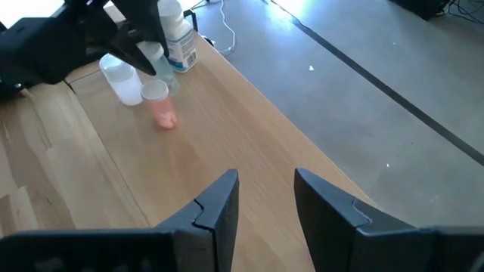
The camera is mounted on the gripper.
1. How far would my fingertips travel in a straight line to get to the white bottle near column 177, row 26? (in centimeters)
About 25 cm
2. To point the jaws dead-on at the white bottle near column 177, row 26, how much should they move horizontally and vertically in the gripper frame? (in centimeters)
Left by 10 cm, up by 8 cm
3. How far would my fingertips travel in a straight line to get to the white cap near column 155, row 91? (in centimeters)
About 18 cm
